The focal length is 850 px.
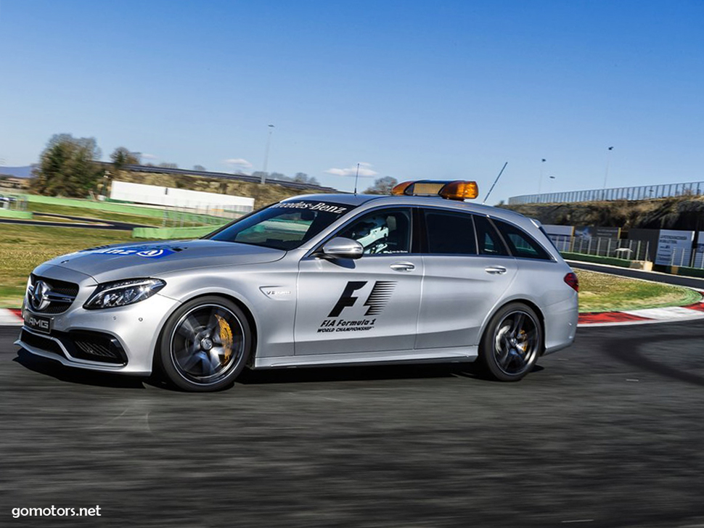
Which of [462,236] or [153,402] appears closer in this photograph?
[153,402]

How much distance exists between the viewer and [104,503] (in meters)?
3.97

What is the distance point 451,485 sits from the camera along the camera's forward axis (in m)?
4.72

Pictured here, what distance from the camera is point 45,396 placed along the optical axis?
19.9 feet

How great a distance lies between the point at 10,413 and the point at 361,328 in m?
2.85

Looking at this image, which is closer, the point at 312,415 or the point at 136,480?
the point at 136,480

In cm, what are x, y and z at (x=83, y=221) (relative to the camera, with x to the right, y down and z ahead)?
(-1704, -270, 5406)

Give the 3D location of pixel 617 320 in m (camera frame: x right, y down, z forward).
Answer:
(4.85, 1.04, 15.50)

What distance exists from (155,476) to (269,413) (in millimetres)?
1706

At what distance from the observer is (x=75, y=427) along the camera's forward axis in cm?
529

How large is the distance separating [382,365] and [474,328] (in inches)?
51.6

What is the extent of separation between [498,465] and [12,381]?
376 cm

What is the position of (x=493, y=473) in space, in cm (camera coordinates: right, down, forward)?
(84, 124, 504)

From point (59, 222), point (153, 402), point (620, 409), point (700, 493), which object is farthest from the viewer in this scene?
point (59, 222)

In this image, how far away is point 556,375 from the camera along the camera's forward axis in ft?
29.6

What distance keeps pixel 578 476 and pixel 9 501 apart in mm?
3180

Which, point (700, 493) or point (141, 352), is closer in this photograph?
point (700, 493)

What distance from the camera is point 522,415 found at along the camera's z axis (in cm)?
682

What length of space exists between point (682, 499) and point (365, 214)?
363 cm

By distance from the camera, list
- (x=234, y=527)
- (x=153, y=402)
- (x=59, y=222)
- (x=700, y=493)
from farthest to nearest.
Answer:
(x=59, y=222) > (x=153, y=402) > (x=700, y=493) > (x=234, y=527)

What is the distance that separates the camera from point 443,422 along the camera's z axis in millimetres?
6324

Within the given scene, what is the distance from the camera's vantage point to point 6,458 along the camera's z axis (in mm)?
4551

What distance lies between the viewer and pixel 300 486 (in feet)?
14.7
